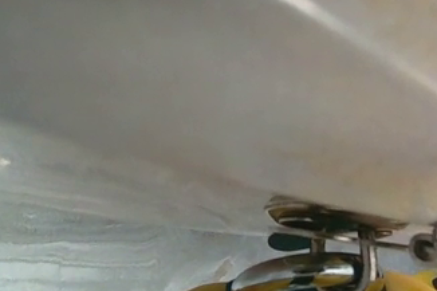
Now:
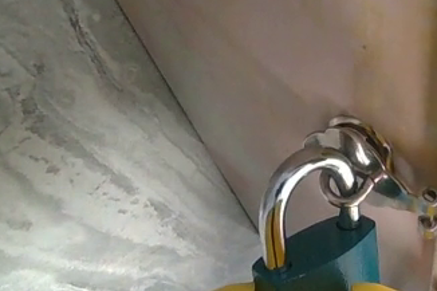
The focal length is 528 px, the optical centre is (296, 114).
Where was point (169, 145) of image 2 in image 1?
[1, 264]
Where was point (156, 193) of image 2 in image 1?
out of view
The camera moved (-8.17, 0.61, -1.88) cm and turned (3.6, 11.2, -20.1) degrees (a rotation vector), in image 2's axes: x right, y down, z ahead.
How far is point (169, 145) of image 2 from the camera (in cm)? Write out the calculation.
In image 1: (1, 264)
Lens distortion: small
Without the rotation = (1, 264) rotated by (-3.6, -11.2, 20.1) degrees = (-206, 176)
Parallax in x = -206 - 169 = -375 px
Pixels from centre = -206 - 296 = -502 px
Depth = (focal length × move right - pixels from centre × move ahead) / parallax = (528 × (-8.17) - (-502) × (-1.88)) / (-375) = (-4313.76 - 943.76) / (-375) = -5257.52 / (-375) = 14.0 cm
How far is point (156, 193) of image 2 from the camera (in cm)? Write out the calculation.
In image 1: out of view, so can't triangulate
Depth ≈ 14.1 cm
